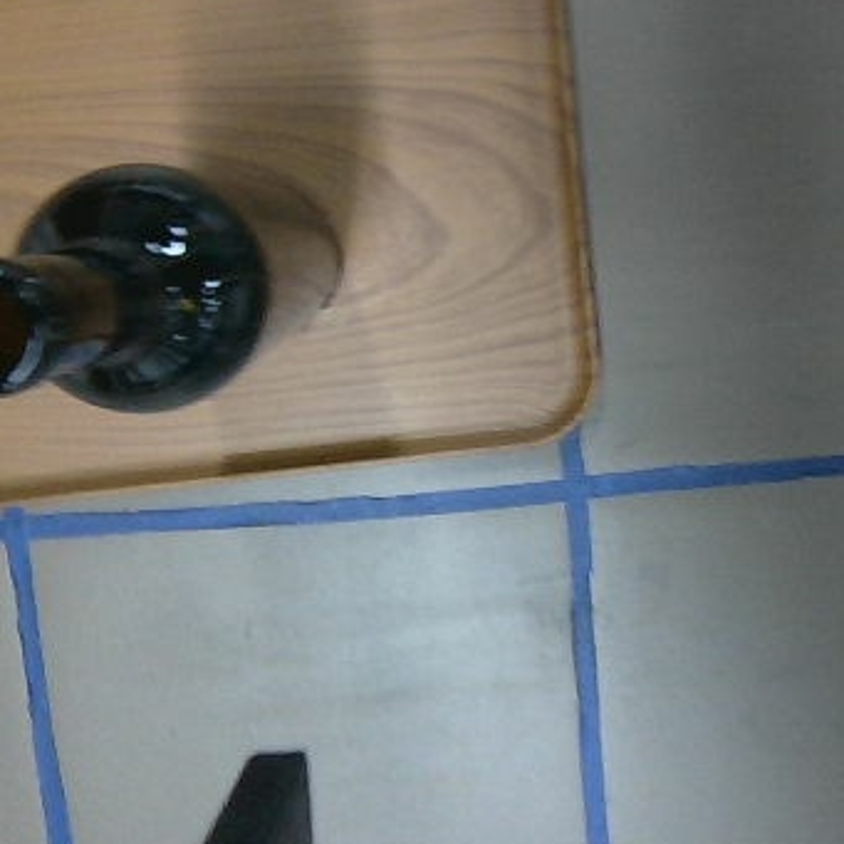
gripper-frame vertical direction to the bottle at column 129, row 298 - up
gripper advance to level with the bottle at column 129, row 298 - 126mm
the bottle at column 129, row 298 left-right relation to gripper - left
